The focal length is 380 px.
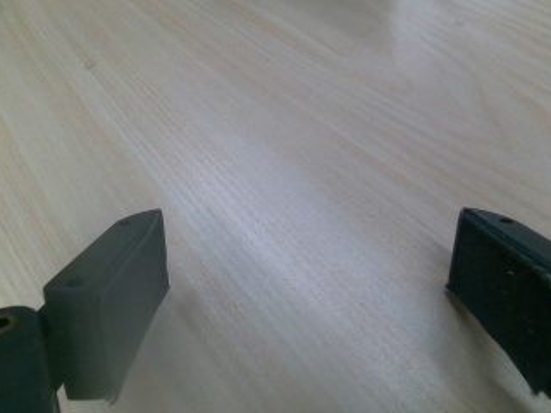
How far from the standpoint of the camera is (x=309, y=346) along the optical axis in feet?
0.326

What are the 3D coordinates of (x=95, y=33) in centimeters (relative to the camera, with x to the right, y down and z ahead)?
(-8.7, -8.4, 18.0)

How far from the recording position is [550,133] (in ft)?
0.414

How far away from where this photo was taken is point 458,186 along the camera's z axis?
4.70 inches

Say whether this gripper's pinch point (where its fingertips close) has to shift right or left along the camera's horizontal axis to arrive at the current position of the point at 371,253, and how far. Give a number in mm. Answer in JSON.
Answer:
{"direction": "right", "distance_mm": 20}

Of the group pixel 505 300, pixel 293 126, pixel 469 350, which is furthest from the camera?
pixel 293 126

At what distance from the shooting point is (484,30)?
15.5cm

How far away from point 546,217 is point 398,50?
8.5 cm

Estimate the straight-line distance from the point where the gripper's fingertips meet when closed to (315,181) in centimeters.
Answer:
2.0

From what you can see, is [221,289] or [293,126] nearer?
[221,289]

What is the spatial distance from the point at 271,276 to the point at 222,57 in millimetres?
101

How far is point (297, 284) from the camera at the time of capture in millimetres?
108

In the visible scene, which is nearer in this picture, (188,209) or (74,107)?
(188,209)

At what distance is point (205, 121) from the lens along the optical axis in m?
0.143

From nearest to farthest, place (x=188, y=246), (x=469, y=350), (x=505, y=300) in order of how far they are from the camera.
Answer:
(x=505, y=300), (x=469, y=350), (x=188, y=246)

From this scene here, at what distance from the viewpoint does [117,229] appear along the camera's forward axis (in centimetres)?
8.2

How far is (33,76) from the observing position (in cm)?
16.7

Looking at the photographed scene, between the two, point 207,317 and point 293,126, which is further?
point 293,126

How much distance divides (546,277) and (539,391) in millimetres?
21

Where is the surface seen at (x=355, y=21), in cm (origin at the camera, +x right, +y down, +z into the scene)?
(3.5, -8.2, 16.5)

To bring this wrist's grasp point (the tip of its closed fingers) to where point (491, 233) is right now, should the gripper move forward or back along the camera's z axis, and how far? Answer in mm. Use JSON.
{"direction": "back", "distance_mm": 36}

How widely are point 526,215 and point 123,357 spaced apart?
115mm

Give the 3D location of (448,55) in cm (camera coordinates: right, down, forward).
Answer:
(6.9, -6.0, 14.9)

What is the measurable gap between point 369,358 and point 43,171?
12.9 centimetres

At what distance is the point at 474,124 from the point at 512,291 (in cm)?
7.9

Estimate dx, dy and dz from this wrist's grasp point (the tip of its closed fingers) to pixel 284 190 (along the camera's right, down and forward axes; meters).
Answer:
(-0.006, -0.012, 0.012)

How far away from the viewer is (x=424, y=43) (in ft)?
0.504
